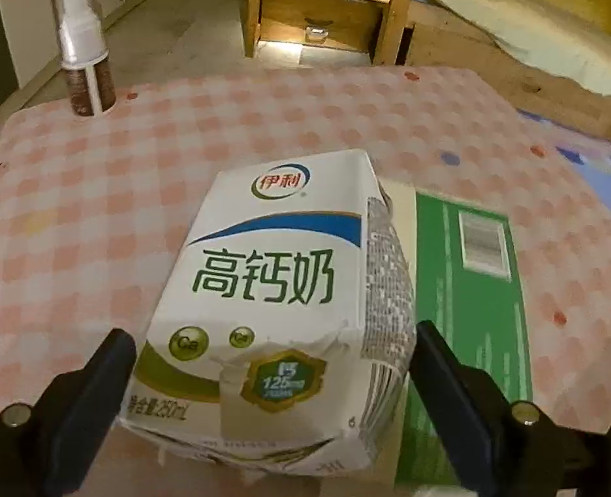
I'd like the distance from the camera to the white milk carton at (x=272, y=305). In centimeters, please. Number only.

11.7

If I'm looking through this camera, how far away is point (x=431, y=302)? In centimeters, please. Number only.

15.0

